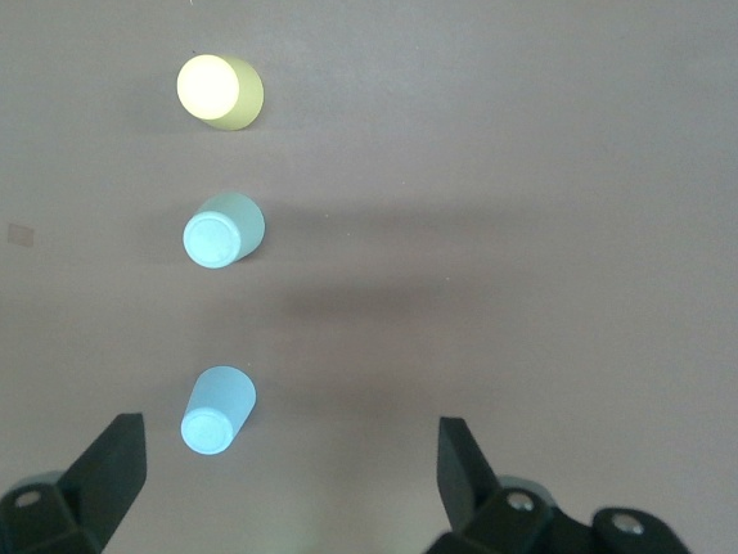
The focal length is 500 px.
Relative to the gripper, is the blue cup at (221, 400) on the left?
Answer:
Yep.
Say the depth of the blue cup at (221, 400).
Answer:
About 537 mm.
